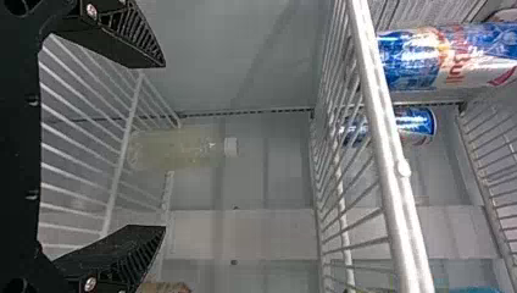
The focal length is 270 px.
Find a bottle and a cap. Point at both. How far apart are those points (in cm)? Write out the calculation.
Bottle: pixel (189, 147), depth ≈ 35.8 cm
Cap: pixel (231, 141), depth ≈ 37.4 cm
Offset in the image plane ≈ 5.5 cm
Depth offset = 37.4 − 35.8 = 1.6 cm
Distance = √(offset in the image plane² + depth offset²) = √(5.5² + 1.6²) = 5.7 cm
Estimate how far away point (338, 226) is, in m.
0.447
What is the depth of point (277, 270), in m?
0.453
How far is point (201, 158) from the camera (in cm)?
36.1
